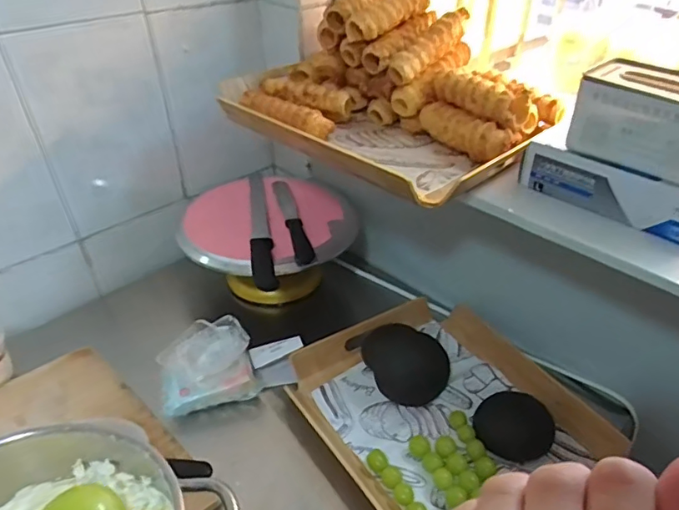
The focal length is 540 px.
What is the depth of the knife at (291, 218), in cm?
90.7
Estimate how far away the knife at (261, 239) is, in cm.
87.5
